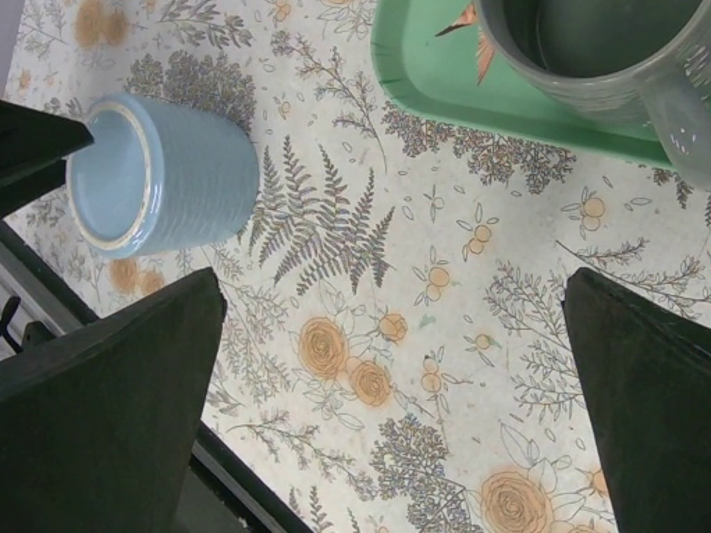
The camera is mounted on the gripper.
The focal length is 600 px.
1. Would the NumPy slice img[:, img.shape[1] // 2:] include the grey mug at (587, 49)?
yes
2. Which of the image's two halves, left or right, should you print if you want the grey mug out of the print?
left
